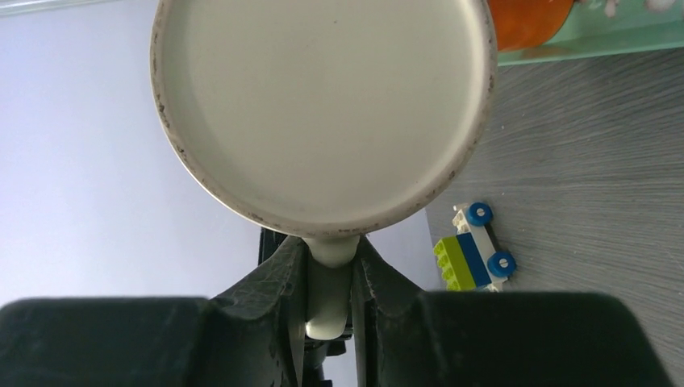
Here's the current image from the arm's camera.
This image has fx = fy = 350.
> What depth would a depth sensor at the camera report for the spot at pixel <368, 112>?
4 inches
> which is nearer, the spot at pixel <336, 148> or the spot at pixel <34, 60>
The spot at pixel <336, 148>
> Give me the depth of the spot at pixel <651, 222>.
9 inches
